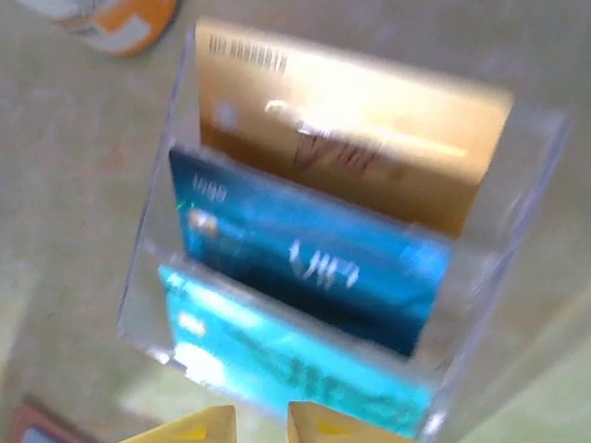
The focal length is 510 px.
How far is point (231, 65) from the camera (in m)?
0.143
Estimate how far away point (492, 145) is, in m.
0.116
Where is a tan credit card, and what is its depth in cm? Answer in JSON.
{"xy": [395, 138], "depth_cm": 12.8}
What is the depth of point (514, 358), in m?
0.165
